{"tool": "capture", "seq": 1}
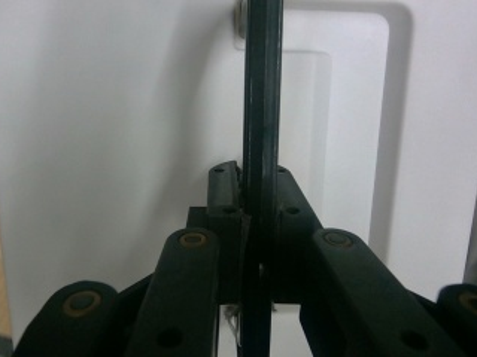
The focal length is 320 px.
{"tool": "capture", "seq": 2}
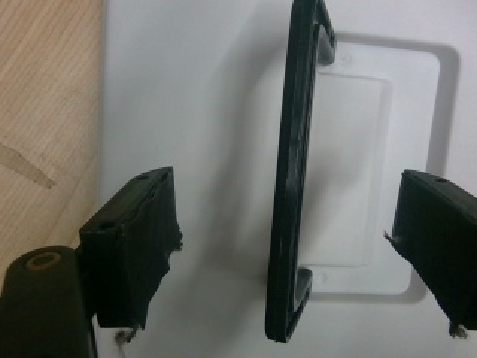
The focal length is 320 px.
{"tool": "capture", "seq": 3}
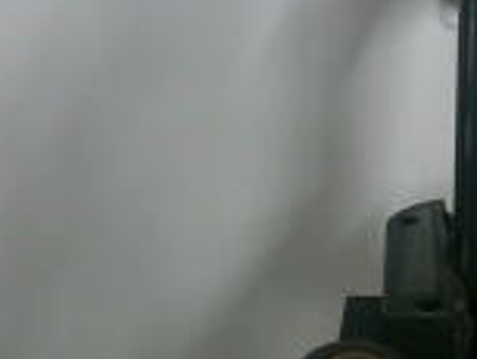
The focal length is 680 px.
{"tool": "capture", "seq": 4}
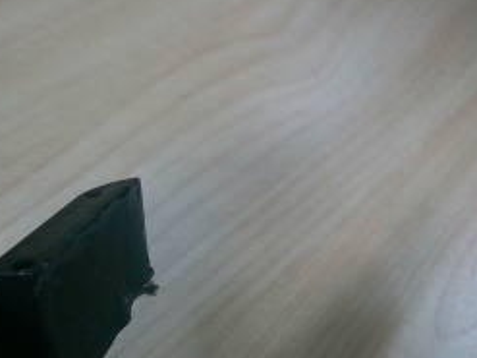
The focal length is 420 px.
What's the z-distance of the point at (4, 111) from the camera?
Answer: 163 mm
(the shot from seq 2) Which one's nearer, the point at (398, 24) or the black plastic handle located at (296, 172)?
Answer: the black plastic handle located at (296, 172)
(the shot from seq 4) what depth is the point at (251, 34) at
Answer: 174 mm
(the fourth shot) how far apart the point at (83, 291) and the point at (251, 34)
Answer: 131 mm
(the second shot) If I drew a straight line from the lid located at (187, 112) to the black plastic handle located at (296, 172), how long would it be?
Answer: 80 mm
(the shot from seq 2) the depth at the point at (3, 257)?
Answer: 162 mm
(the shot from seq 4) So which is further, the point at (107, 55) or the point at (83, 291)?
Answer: the point at (107, 55)
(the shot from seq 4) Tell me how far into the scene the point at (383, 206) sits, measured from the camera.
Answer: 138 mm
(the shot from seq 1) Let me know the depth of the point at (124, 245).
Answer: 178 mm
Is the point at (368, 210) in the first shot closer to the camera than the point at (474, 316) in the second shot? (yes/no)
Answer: no
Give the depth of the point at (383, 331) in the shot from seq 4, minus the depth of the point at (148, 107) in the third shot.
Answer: -57 mm
